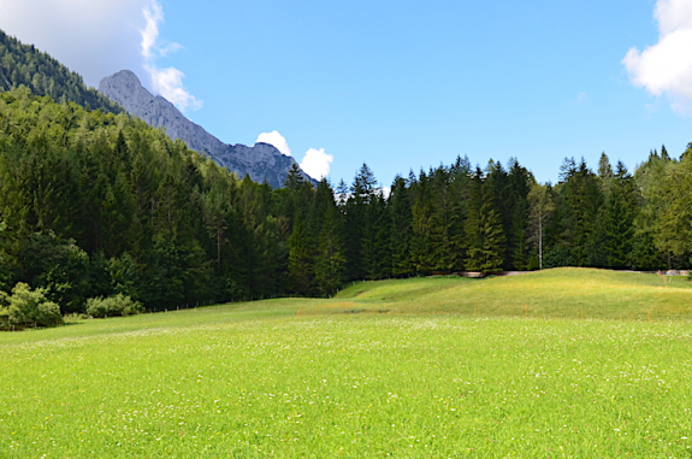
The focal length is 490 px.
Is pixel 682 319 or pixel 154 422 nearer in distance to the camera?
pixel 154 422

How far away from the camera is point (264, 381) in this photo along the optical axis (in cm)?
1777

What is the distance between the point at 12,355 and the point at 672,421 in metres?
30.3

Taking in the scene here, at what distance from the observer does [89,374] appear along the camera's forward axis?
20.6 metres

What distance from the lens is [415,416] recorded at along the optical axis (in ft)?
43.7

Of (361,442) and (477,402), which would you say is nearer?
(361,442)

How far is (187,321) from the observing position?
48.1 meters

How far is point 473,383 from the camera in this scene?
53.6ft

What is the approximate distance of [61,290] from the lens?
63660 mm

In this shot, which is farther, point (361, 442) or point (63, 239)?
point (63, 239)

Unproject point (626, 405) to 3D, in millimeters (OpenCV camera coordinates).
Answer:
(7713, 4858, 13544)

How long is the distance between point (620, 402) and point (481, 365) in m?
5.75

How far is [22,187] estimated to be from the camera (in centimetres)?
6977

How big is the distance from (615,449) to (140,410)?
1303 centimetres

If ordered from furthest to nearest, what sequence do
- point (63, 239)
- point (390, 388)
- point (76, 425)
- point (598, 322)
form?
1. point (63, 239)
2. point (598, 322)
3. point (390, 388)
4. point (76, 425)

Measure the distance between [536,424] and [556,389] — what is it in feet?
11.2

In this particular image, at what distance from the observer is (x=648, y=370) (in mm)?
17256

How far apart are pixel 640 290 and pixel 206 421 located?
4745 centimetres

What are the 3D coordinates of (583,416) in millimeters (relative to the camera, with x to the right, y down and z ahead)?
(6196, 4899, 12850)

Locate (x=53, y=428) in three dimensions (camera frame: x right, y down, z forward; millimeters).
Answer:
(-8254, 5615, 13625)

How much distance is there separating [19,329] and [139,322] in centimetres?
1338

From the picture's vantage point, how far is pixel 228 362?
21688 millimetres

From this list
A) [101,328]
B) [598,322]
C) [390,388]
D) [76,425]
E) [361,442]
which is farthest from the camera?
[101,328]
